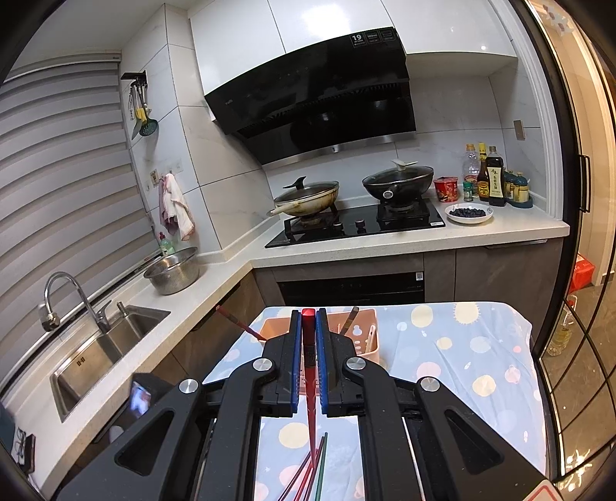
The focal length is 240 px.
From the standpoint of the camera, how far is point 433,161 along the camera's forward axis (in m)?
1.069

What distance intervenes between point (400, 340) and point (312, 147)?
3.490ft

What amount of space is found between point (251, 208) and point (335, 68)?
0.832m

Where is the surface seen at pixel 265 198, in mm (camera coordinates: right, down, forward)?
(-263, -364, 1392)

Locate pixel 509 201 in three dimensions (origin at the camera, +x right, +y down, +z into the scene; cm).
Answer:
(91.3, -26.2, 77.8)

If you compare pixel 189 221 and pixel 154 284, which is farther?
pixel 189 221

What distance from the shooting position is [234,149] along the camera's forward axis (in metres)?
1.125

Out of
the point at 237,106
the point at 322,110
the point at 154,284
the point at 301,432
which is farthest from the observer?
the point at 322,110

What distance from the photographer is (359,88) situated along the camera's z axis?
0.759 m

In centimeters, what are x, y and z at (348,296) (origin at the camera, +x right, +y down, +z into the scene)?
(15.2, 14.5, 92.2)

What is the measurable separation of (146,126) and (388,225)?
3.899ft

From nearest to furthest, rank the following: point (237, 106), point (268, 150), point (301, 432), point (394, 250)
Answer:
point (301, 432), point (394, 250), point (237, 106), point (268, 150)

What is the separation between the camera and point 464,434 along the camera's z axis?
4.5cm

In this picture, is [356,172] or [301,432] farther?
[356,172]

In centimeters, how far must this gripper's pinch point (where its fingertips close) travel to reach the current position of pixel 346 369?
5.4

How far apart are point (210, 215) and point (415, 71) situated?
46.94 inches

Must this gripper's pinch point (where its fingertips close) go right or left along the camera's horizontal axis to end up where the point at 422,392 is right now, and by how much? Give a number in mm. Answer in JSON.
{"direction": "right", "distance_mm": 35}

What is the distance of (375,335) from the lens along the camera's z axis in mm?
355

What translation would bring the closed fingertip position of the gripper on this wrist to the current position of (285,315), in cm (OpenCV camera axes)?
(-6.5, 11.2, 48.9)

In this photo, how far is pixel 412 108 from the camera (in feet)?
2.836

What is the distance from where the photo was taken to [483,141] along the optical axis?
0.909 m

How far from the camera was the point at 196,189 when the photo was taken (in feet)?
3.019

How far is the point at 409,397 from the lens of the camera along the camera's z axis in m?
0.067

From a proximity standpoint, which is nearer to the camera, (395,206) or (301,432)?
(301,432)

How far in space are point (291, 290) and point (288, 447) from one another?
0.727m

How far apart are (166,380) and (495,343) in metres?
0.836

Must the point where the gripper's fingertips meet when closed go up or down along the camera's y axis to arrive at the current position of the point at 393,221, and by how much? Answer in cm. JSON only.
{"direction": "up", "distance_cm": 18.7}
